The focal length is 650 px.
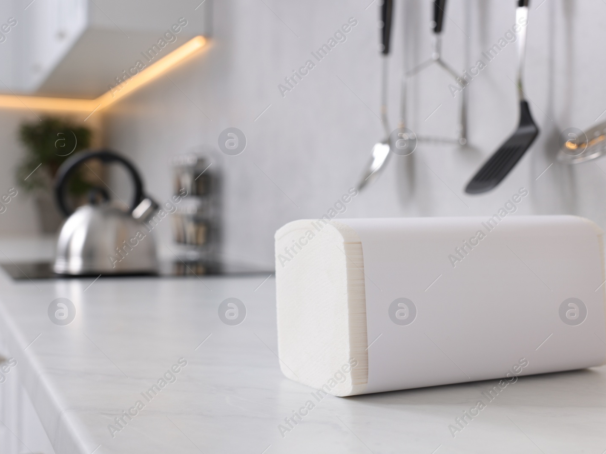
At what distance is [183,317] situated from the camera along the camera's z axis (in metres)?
0.90

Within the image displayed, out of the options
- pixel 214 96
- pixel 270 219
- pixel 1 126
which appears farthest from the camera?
pixel 1 126

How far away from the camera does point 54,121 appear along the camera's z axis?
3472 millimetres

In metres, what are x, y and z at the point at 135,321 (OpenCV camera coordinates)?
(-0.22, 0.13, 0.86)

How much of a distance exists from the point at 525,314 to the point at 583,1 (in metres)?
0.47

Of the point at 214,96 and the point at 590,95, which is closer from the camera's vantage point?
the point at 590,95

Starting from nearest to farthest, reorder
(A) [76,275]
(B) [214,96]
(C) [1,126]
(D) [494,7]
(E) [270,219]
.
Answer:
(D) [494,7]
(A) [76,275]
(E) [270,219]
(B) [214,96]
(C) [1,126]

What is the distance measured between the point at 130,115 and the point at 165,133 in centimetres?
61

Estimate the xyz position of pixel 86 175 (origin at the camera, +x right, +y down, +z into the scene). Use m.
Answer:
(-1.20, -0.29, 3.63)

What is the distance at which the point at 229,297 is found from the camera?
43.5 inches

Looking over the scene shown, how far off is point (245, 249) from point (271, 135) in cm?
34

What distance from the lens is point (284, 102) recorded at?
5.26 feet

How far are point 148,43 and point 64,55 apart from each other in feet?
1.40

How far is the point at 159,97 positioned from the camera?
8.46ft

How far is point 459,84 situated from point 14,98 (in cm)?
308

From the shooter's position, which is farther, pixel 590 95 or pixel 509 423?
pixel 590 95

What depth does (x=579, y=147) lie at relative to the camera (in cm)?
73

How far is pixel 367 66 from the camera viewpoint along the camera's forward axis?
1.28 meters

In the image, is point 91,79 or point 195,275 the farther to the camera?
point 91,79

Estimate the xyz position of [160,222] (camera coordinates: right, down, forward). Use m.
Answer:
(-0.56, -0.02, 2.57)

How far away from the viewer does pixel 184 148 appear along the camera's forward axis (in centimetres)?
231

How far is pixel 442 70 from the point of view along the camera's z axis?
3.50ft

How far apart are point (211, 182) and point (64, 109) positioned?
1.99 metres
